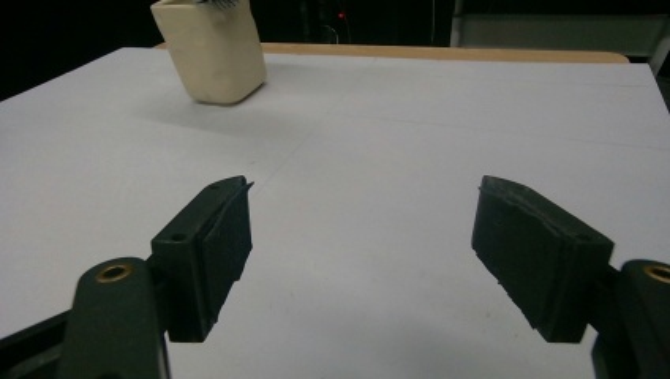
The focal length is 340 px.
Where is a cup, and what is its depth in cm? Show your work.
Position in the image: (214, 52)
Edges: (173, 59), (256, 34)
Apparent size = sqrt((256 - 173)^2 + (59 - 34)^2) = 87 px
True size: about 9.4 cm
Distance = focal length * true size / apparent size = 340 * 9.4 / 87 = 36.7 cm
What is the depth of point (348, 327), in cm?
17.6
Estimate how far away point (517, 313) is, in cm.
17.0
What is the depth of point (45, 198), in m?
0.30
